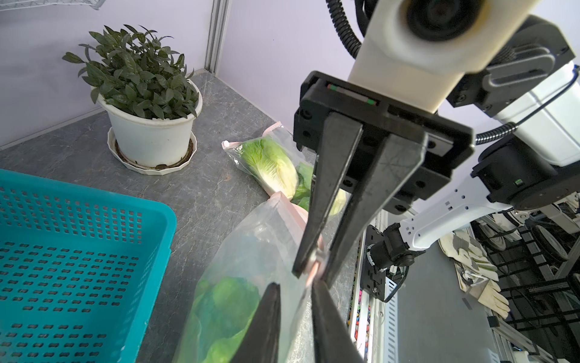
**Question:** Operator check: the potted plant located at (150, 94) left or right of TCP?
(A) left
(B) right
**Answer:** A

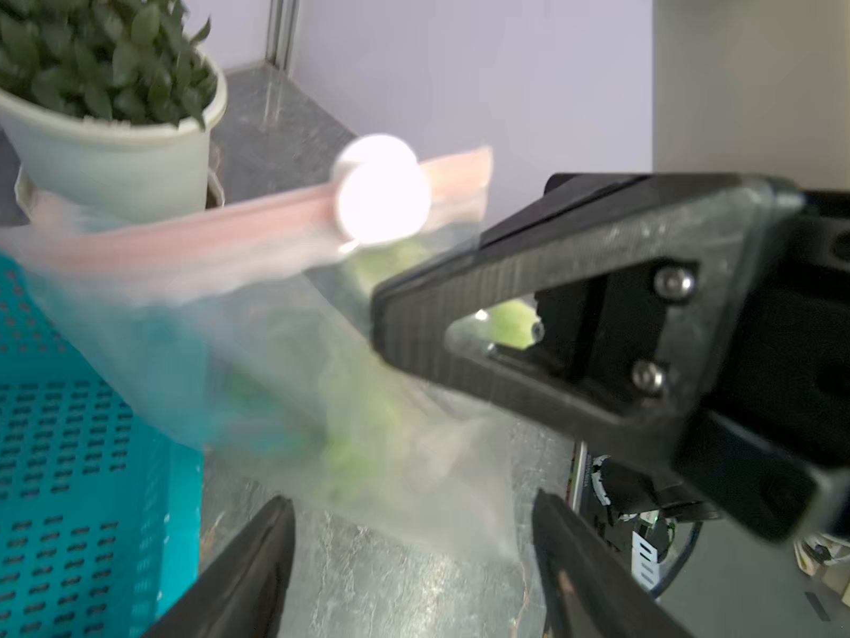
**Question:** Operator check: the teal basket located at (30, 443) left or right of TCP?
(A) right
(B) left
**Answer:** B

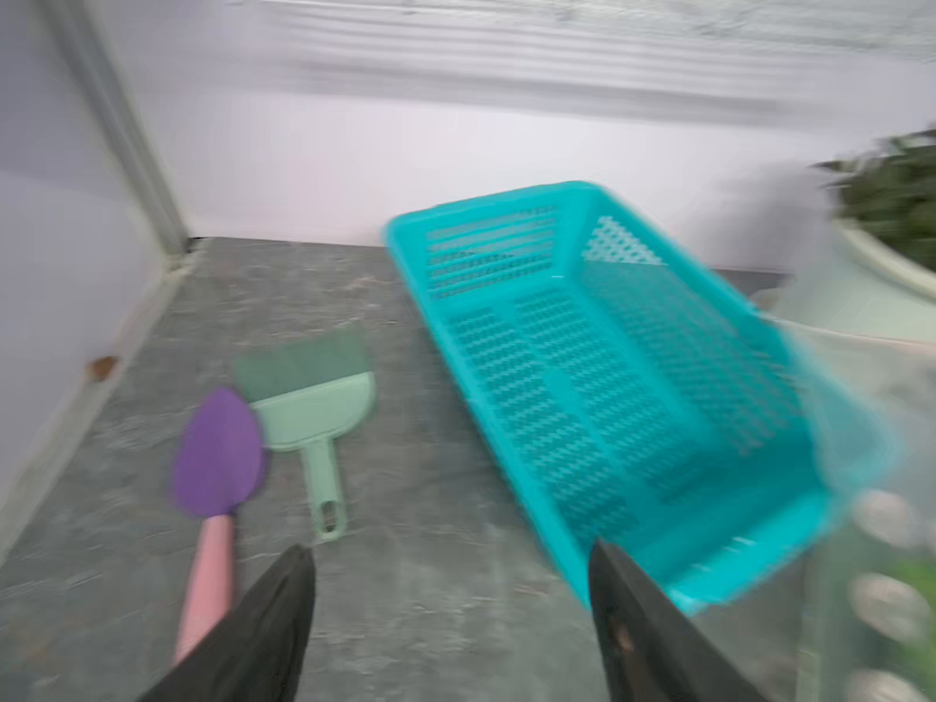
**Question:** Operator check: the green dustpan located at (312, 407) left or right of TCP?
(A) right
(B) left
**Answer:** B

